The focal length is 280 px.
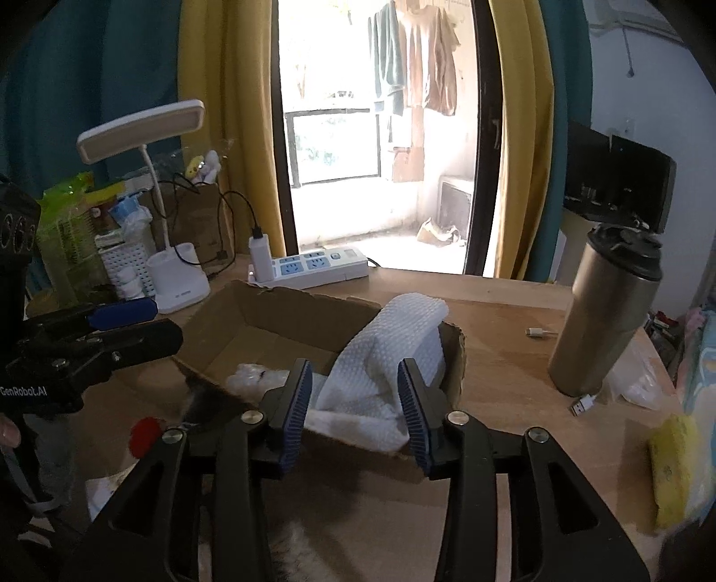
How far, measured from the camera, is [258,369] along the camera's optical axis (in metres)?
0.228

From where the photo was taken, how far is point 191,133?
0.431m

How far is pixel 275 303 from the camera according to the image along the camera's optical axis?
0.299m

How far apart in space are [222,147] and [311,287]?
32.8 cm

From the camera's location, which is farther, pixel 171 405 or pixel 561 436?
pixel 171 405

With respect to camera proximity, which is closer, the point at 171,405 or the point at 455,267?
the point at 171,405

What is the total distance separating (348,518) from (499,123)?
3.993 ft

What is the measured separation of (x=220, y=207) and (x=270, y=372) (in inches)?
14.05

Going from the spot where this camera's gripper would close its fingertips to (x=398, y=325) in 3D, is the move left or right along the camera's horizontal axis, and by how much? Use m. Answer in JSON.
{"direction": "right", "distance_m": 0.035}

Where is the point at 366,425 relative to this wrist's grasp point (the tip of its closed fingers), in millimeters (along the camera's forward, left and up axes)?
(54, -8, -59)

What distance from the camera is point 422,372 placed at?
0.694 feet

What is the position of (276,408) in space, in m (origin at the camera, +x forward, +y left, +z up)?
(0.087, 0.027, -0.040)

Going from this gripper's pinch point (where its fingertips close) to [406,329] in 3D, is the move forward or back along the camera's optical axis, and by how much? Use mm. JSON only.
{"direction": "forward", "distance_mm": 85}

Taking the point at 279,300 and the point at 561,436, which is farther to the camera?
the point at 279,300

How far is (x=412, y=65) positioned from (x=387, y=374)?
1625 millimetres

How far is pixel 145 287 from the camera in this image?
396 mm

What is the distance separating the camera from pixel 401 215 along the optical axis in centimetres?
216.8

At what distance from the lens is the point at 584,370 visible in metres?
0.190

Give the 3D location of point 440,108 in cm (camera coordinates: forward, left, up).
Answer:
(123.8, -48.4, 103.4)

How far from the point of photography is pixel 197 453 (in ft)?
0.206

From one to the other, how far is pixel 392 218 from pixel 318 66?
133.2 cm

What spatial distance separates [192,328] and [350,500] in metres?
0.228

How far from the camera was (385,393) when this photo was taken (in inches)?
8.46

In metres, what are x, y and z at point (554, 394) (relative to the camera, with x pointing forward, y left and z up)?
(0.218, -0.210, -0.106)

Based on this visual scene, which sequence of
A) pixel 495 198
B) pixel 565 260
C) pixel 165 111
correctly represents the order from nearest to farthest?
pixel 165 111
pixel 565 260
pixel 495 198

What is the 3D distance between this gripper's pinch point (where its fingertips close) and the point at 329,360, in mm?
166

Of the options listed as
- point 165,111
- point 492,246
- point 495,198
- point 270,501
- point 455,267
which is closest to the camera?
point 270,501
